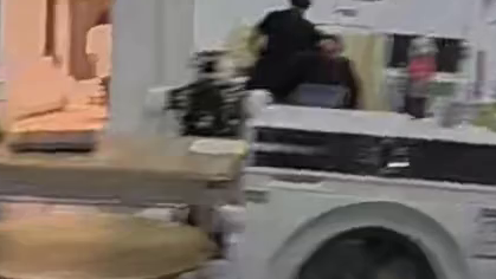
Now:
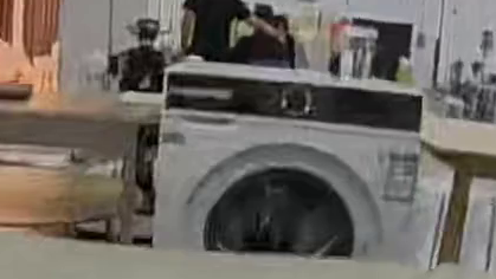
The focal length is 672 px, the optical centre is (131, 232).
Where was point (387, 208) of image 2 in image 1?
[478, 266]
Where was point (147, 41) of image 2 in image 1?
[208, 75]
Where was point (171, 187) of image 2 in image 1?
[253, 246]
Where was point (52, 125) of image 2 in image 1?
[121, 179]
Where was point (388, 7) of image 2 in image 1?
[432, 20]
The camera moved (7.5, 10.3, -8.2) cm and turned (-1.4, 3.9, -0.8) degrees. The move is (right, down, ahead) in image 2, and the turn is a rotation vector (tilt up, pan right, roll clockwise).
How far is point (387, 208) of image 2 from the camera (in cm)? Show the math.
Match in image 1: (478, 266)
Lens distortion: too large to triangulate
Estimated depth ≈ 142.7 cm
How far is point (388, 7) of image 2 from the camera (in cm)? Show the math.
Match in image 1: (432, 20)
Lens distortion: too large to triangulate
Estimated depth ≈ 713.3 cm
